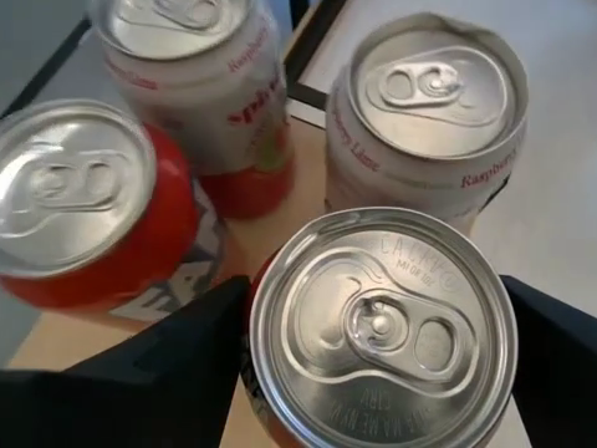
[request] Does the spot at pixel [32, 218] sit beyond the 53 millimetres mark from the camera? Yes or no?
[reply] Yes.
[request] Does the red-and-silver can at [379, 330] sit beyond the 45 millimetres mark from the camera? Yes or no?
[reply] Yes.
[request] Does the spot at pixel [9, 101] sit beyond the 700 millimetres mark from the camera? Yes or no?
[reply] Yes.
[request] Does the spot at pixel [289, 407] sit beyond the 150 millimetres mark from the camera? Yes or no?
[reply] No.
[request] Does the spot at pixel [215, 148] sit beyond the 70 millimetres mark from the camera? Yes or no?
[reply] Yes.
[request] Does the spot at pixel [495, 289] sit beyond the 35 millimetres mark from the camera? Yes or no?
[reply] Yes.
